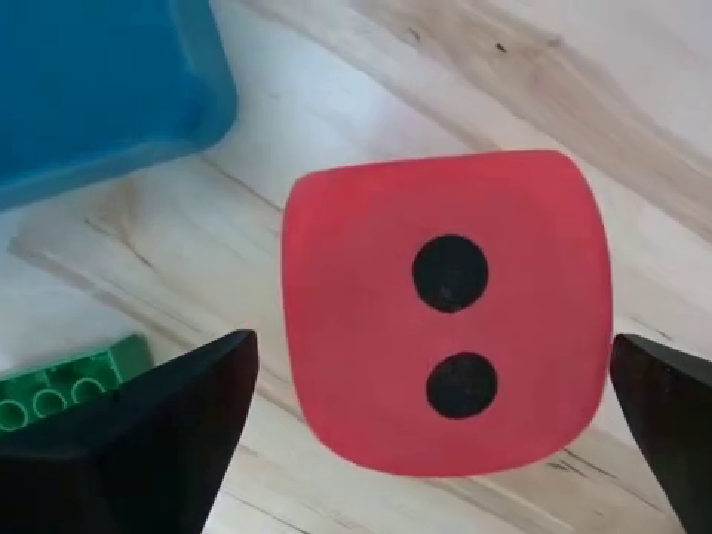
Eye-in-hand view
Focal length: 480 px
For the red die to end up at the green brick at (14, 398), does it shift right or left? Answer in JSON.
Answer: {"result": "left"}
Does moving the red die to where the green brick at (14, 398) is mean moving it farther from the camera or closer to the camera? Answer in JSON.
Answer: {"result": "farther"}
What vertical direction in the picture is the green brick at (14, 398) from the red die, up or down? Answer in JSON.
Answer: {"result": "down"}
